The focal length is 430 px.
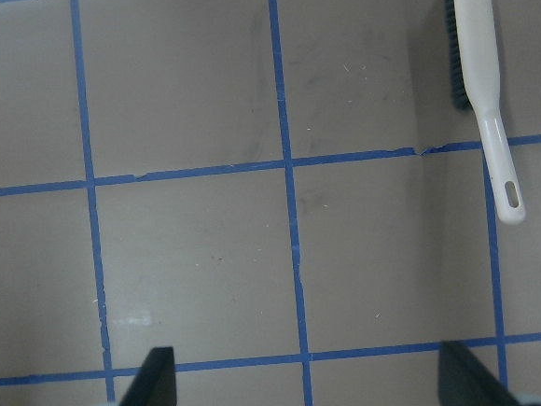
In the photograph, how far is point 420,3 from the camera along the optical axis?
1.683 ft

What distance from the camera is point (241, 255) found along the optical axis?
0.53 meters

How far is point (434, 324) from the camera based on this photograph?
1.724ft

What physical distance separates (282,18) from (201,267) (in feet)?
1.04

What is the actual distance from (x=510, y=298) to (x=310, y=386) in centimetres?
26.5

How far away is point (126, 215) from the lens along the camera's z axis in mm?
532

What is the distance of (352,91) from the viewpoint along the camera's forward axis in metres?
0.52

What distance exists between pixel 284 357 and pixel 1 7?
554 millimetres

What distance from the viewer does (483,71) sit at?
0.46 m

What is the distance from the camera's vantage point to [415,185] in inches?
20.50

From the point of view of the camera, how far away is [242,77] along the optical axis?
522mm

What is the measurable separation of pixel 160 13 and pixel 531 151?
0.47 m

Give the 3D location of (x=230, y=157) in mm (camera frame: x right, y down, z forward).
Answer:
(-48, -56, 526)

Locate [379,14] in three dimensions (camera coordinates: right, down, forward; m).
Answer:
(0.130, -0.225, 0.515)

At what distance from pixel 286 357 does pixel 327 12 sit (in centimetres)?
42.1

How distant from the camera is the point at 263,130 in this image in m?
0.52

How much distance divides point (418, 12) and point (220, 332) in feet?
1.49

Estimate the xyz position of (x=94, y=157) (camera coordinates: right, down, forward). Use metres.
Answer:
(-0.216, -0.056, 0.530)
